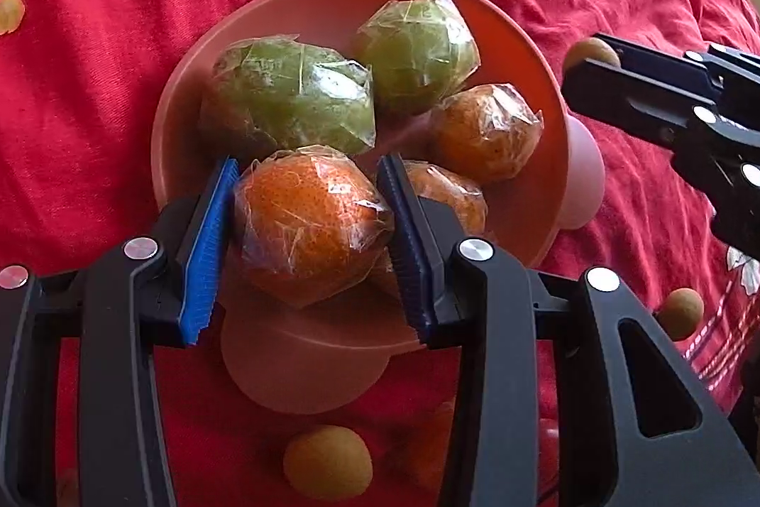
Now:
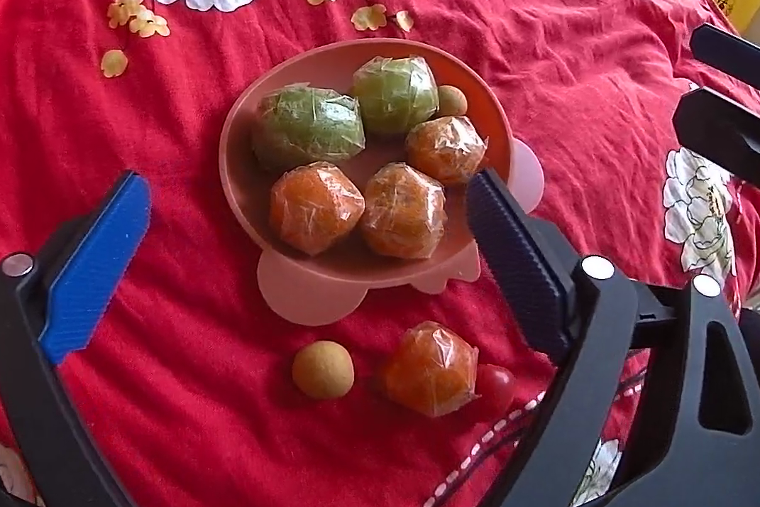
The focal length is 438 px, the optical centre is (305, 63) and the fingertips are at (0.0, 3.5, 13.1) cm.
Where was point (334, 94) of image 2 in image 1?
[335, 57]
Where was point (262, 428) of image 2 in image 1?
out of view
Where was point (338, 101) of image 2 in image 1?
[340, 67]
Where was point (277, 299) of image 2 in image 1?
[251, 378]
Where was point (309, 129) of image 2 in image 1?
[289, 106]
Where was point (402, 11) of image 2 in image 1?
out of view
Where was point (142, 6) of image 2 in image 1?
out of view
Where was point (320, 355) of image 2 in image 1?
[324, 447]
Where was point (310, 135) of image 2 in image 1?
[289, 116]
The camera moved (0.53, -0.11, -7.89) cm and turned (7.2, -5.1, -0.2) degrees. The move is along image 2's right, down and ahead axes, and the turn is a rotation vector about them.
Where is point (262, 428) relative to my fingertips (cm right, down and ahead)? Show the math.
Same point in image 1: out of view, so can't triangulate
Depth ≈ 13.3 cm
Right of the camera ≈ -1.8 cm
Down from the camera ≈ 15.0 cm
From the fingertips = (right, down, depth) - fingertips = (-1.8, 15.0, 13.3) - (0.0, 3.5, 13.1) = (-1.8, 11.5, 0.2) cm
If I closed now, would that point be between the fingertips? no
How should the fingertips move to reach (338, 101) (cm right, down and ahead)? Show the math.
Same point in image 1: (340, 67)
Lens distortion: small
Corrected for the turn = (340, 67) rotated by (-7.2, 5.1, 0.2) degrees = (380, 123)
Disparity in x = 380 - 338 = 42 px
Pixels from centre = 380 - 305 = 75 px
Depth = (focal length · move right - pixels from centre · move ahead) / disparity = (438 · 0.53 - 75 · (-7.89)) / 42 = (232.14 - (-591.75)) / 42 = 823.89 / 42 = 19.6 cm
Right of the camera = (x - centre x) · depth / focal length = (338 - 305) · 19.6 / 438 = 1.5 cm
Down from the camera = (y - centre y) · depth / focal length = (101 - 63) · 19.6 / 438 = 1.7 cm
From the fingertips = (right, down, depth) - fingertips = (1.5, 1.7, 19.6) - (0.0, 3.5, 13.1) = (1.5, -1.8, 6.5) cm
If I closed now, would that point be between the fingertips? no
